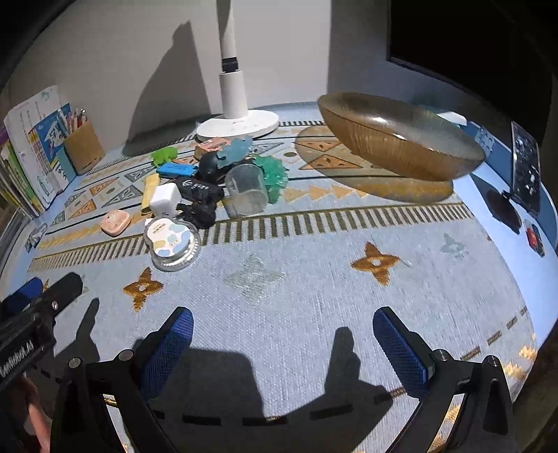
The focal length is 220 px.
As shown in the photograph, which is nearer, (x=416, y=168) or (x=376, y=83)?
(x=416, y=168)

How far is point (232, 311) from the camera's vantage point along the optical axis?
144 mm

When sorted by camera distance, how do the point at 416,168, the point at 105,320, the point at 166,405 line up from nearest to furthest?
the point at 166,405 → the point at 105,320 → the point at 416,168

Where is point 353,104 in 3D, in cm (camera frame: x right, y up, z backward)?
(13.4, 26.3, -31.5)

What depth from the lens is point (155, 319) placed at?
13.8 cm

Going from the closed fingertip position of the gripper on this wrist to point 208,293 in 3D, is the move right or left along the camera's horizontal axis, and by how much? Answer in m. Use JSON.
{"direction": "left", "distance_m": 0.056}

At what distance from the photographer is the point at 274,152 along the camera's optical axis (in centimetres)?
28.6

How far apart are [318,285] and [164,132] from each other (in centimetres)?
48.1

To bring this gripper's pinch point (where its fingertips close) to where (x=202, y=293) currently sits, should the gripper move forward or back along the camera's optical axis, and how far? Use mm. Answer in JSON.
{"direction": "forward", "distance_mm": 23}

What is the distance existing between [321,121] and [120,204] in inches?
15.28

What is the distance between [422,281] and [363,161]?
192 millimetres

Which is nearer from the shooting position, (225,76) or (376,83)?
(225,76)

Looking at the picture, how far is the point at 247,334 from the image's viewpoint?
13.3cm

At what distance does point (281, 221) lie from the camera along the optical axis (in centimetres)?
19.6

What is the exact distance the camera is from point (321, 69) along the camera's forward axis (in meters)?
0.348

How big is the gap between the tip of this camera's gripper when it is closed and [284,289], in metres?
0.025

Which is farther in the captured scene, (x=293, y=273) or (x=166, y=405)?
(x=293, y=273)

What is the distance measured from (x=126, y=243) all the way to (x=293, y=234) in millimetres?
178

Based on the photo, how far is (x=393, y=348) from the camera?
0.266 ft

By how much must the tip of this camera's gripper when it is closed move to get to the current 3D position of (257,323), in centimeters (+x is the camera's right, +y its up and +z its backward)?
(-1.7, -1.5, -0.9)

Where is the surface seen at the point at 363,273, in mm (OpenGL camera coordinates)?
(64, -20, -158)

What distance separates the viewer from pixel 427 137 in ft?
0.994

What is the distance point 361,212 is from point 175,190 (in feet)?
0.636

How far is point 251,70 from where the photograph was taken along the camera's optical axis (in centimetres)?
34.0

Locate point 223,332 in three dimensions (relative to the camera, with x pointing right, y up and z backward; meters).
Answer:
(-0.039, -0.058, -0.134)

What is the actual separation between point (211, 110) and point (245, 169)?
1.126 feet

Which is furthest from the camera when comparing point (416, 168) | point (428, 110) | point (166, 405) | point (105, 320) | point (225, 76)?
point (428, 110)
